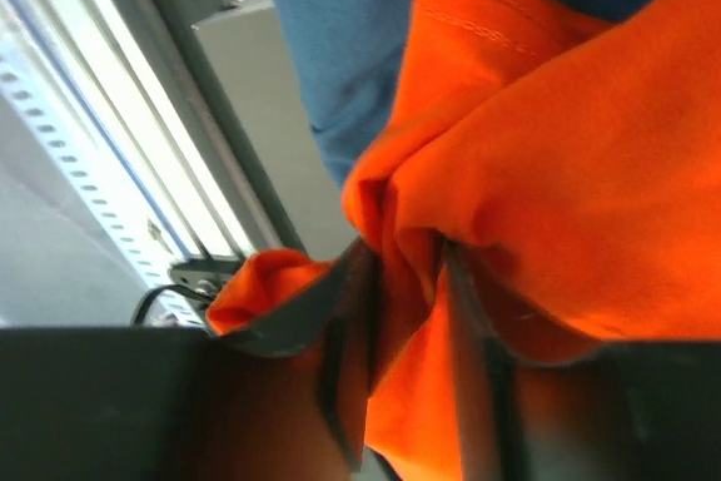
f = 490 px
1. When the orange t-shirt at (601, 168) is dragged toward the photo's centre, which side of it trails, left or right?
right
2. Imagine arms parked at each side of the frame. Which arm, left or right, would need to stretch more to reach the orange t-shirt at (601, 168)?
left
